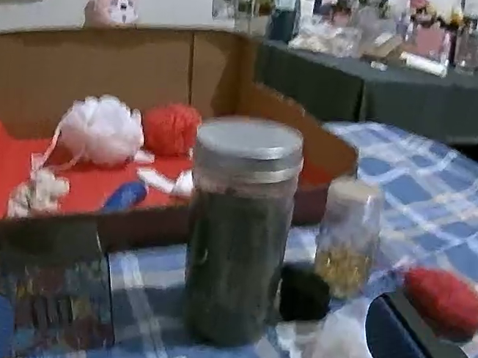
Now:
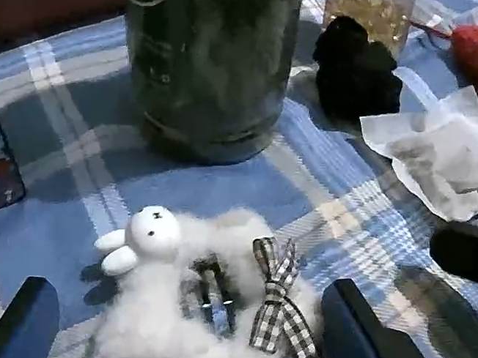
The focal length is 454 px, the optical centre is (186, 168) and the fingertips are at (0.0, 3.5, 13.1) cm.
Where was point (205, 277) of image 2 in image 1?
out of view
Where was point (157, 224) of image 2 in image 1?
out of view
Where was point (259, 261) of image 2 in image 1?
out of view
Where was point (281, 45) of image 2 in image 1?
[267, 288]
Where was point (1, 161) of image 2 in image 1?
[106, 324]
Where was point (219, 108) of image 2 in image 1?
[229, 316]
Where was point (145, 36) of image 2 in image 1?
[195, 274]
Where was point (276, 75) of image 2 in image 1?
[264, 304]
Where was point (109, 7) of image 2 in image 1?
[175, 238]
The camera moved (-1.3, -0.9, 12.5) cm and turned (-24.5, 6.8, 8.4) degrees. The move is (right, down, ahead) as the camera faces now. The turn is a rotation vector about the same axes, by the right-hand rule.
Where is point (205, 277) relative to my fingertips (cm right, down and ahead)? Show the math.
In image 1: out of view, so can't triangulate
Depth by eye ≈ 11.7 cm
Right of the camera = (x - centre x) * depth / focal length = (205 - 186) * 11.7 / 454 = 0.5 cm
Down from the camera = (y - centre y) * depth / focal length = (277 - 168) * 11.7 / 454 = 2.8 cm
Offset = (right, down, depth) - fingertips = (0.5, 2.8, 11.7) - (0.0, 3.5, 13.1) = (0.5, -0.7, -1.4) cm
Between the fingers? yes
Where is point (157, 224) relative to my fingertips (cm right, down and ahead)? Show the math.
In image 1: out of view, so can't triangulate
Depth by eye ≈ 12.1 cm
Right of the camera = (x - centre x) * depth / focal length = (157 - 186) * 12.1 / 454 = -0.8 cm
Down from the camera = (y - centre y) * depth / focal length = (224 - 168) * 12.1 / 454 = 1.5 cm
Offset = (right, down, depth) - fingertips = (-0.8, 1.5, 12.1) - (0.0, 3.5, 13.1) = (-0.8, -2.0, -1.0) cm
Between the fingers? no
